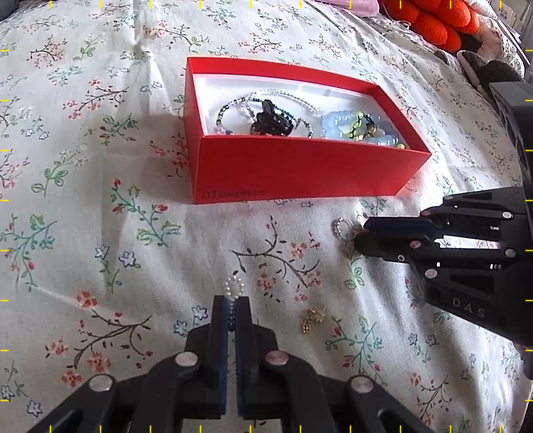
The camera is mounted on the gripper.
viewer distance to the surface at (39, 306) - 0.105 m
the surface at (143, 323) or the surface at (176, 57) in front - the surface at (143, 323)
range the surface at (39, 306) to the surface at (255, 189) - 0.149 m
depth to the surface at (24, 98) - 0.173 m
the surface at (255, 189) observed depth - 0.175 m
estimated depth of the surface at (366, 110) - 0.226 m
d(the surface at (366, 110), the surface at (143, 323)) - 0.239 m
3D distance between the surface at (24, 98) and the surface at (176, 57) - 0.165 m
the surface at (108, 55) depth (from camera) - 0.233 m
